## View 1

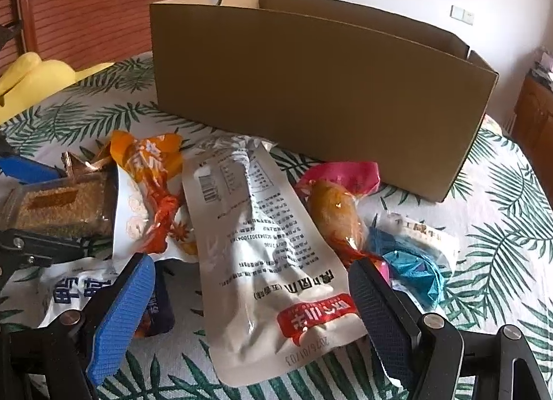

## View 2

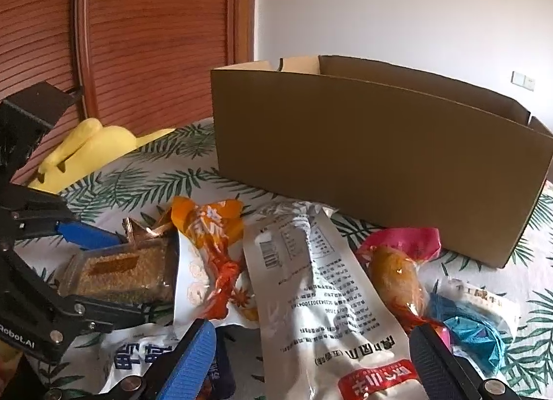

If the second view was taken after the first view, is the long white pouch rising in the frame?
No.
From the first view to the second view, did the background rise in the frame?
No.
